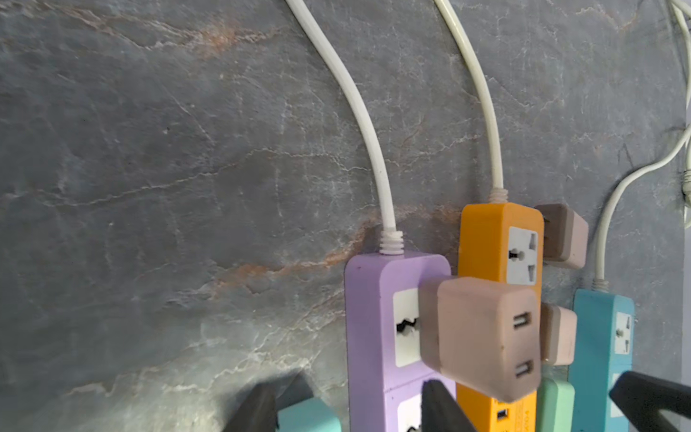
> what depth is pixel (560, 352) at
23.8 centimetres
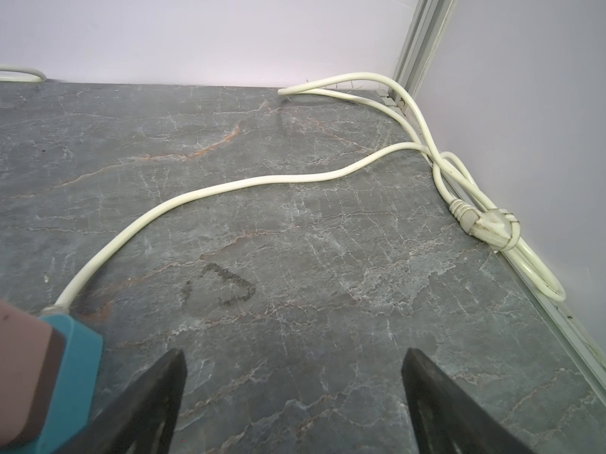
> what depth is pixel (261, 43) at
35.9 centimetres
